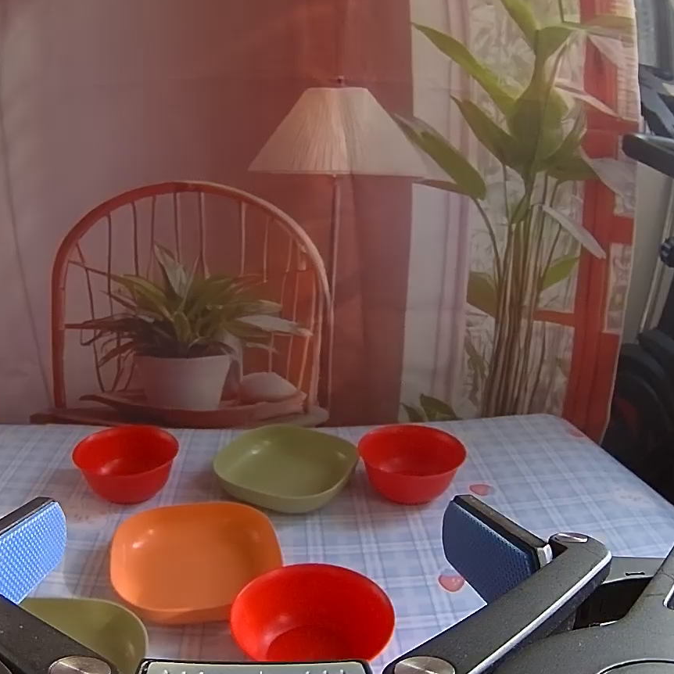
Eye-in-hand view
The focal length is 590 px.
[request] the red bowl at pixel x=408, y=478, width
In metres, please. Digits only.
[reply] 0.109
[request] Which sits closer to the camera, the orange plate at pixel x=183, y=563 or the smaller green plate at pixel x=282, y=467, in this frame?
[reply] orange plate
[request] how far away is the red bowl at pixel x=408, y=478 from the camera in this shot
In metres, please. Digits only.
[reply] 0.569
